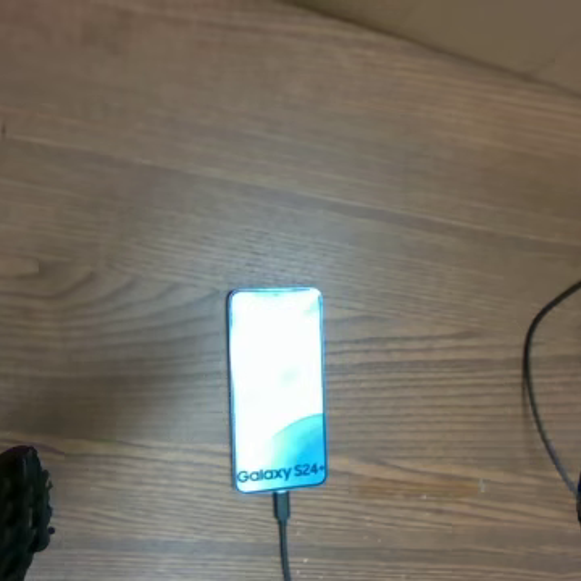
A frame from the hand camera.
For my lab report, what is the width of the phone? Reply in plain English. Probably around 7.5 cm.
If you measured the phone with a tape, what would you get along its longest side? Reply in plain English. close to 15.7 cm
